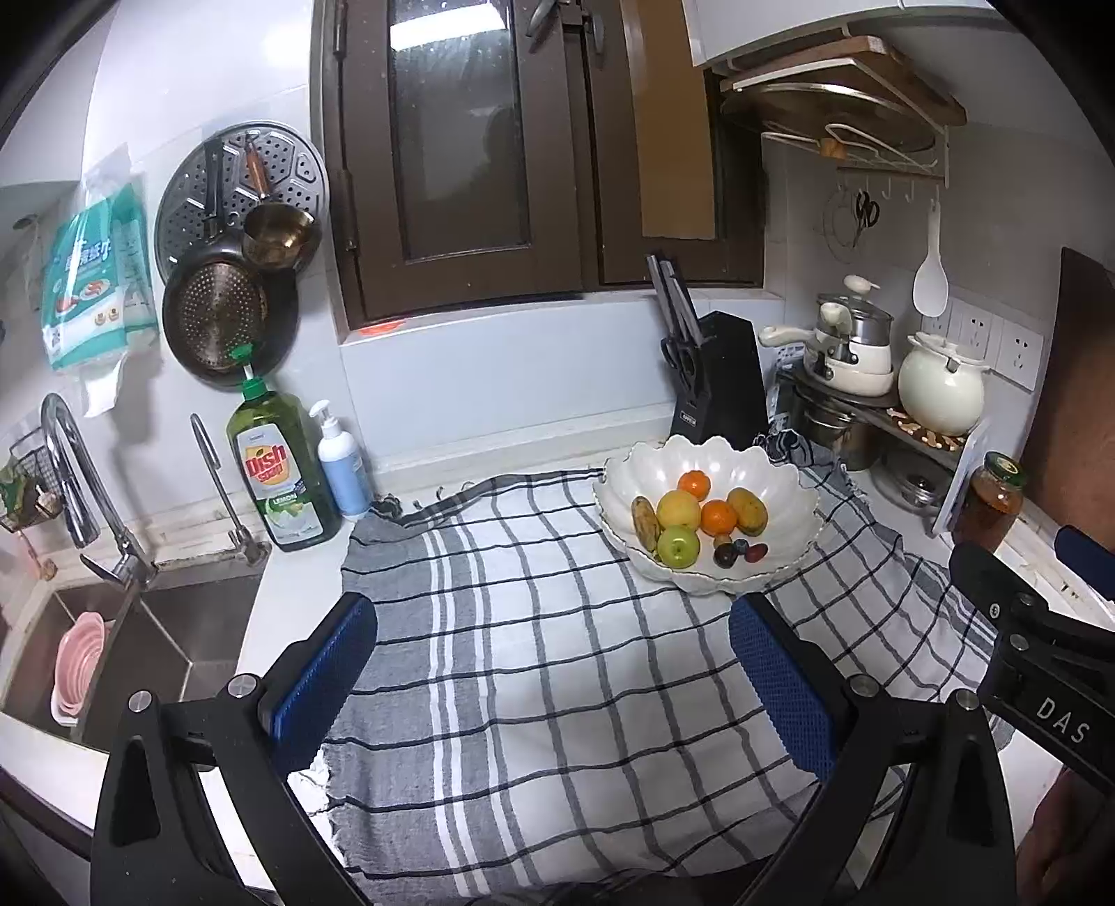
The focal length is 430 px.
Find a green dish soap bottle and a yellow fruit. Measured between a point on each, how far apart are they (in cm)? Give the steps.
Green dish soap bottle: at (279, 474), depth ≈ 48.3 cm
Yellow fruit: at (678, 509), depth ≈ 49.2 cm
Difference in the image plane ≈ 50.9 cm
Depth difference = 49.2 - 48.3 = 0.9 cm
Straight-line distance = √(difference in the image plane² + depth difference²) = √(50.9² + 0.9²) = 50.9 cm
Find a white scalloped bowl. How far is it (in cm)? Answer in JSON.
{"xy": [781, 481], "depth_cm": 52.4}
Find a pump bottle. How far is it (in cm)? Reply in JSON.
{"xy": [343, 464], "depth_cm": 54.9}
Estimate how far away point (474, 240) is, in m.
0.562
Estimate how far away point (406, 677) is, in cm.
37.3
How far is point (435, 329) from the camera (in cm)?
56.8
